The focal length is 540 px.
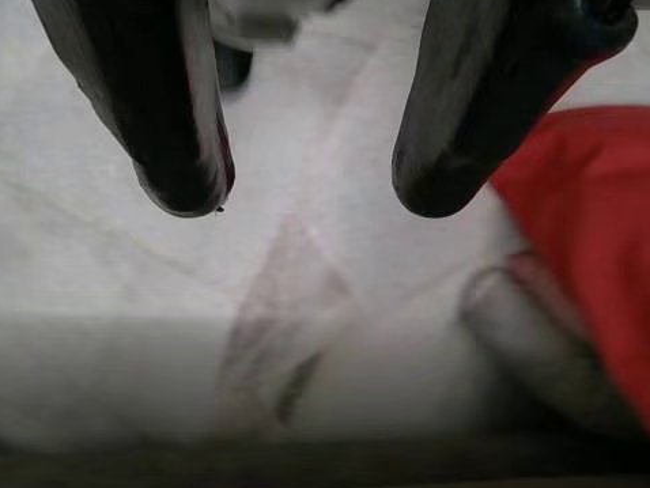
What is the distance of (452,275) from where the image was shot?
2.302ft

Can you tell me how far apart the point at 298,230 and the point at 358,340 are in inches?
6.43

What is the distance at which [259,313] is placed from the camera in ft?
2.12

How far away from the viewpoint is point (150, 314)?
2.032ft

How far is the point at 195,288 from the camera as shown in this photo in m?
0.63

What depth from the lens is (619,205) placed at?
0.52m

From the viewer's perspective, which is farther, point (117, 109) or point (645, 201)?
point (645, 201)

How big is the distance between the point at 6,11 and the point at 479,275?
0.63 m

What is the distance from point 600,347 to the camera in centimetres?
51.0

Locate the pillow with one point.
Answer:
(635, 260)

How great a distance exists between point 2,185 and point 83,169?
0.09m

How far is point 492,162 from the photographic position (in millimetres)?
78

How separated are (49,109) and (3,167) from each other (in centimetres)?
8.1

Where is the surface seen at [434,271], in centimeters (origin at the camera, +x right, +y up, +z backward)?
(13.9, -3.5, -69.4)

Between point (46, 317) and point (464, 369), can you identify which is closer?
point (46, 317)

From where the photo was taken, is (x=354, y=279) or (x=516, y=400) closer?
(x=354, y=279)

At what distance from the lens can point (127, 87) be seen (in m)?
0.06

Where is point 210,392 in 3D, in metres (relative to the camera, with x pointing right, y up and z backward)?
(-0.140, -0.180, -0.651)
